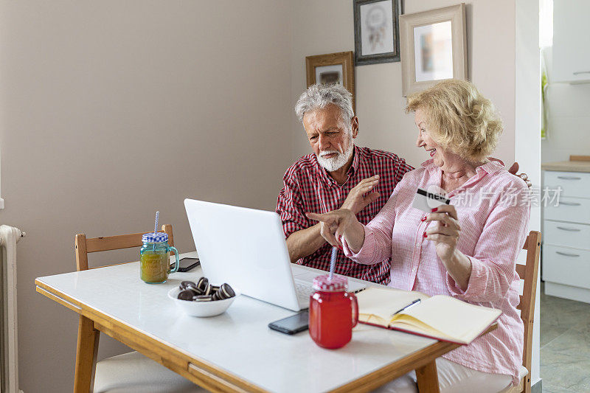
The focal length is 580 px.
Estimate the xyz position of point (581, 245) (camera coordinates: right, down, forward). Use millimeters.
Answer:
(1851, 314, 3744)

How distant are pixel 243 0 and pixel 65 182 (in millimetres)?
1278

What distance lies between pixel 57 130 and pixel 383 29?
1492 millimetres

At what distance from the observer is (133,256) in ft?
8.52

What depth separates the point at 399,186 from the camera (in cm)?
196

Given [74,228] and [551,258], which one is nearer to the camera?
[74,228]

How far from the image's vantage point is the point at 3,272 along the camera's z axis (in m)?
2.08

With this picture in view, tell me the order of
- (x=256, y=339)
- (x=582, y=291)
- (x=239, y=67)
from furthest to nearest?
1. (x=582, y=291)
2. (x=239, y=67)
3. (x=256, y=339)

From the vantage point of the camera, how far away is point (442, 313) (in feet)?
4.20

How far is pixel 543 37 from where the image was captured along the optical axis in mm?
4438

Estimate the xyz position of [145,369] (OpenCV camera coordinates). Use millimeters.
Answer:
(-439, 510, 1704)

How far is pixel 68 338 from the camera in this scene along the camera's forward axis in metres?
2.41

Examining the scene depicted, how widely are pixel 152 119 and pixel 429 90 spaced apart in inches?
51.9

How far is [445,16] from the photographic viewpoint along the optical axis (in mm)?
2381

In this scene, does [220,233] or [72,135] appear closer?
[220,233]

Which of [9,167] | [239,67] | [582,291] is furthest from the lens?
[582,291]

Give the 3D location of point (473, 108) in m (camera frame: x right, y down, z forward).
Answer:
(0.54, -0.27, 1.76)

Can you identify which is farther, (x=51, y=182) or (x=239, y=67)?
(x=239, y=67)

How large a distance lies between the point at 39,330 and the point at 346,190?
1.35 m

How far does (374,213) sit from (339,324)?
109 centimetres

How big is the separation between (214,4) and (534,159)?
5.35 feet

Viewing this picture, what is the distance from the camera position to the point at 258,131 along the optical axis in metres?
3.04

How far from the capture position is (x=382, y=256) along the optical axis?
1870 mm
